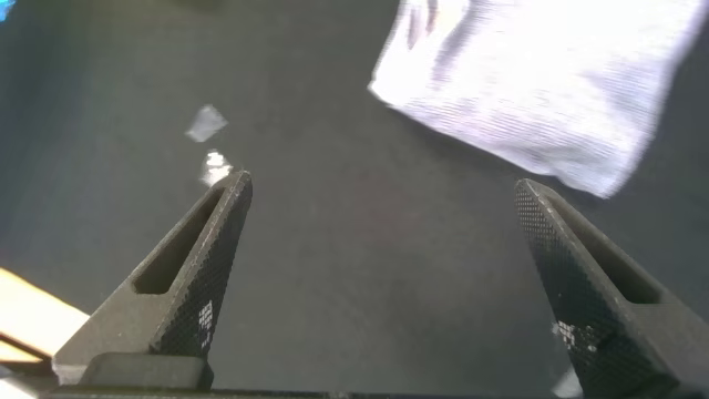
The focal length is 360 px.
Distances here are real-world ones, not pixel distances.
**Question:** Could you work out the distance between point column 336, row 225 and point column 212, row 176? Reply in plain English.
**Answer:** A string stretched from point column 336, row 225 to point column 212, row 176 would measure 10.7 centimetres.

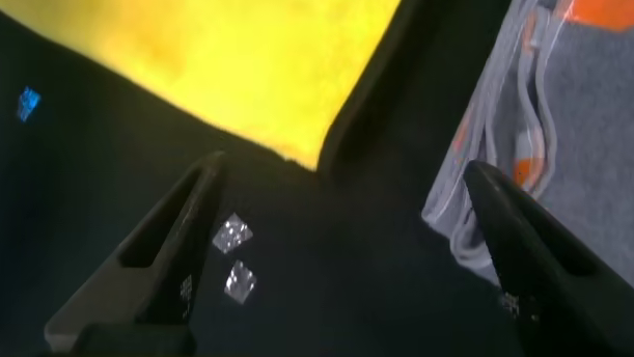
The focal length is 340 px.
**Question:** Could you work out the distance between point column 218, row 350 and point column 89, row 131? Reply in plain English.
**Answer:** A string stretched from point column 218, row 350 to point column 89, row 131 would measure 19.7 centimetres.

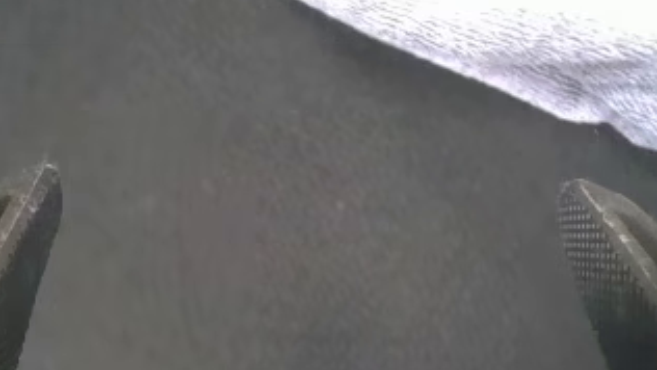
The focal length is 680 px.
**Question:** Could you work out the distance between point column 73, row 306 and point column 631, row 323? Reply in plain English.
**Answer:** A string stretched from point column 73, row 306 to point column 631, row 323 would measure 22.3 centimetres.

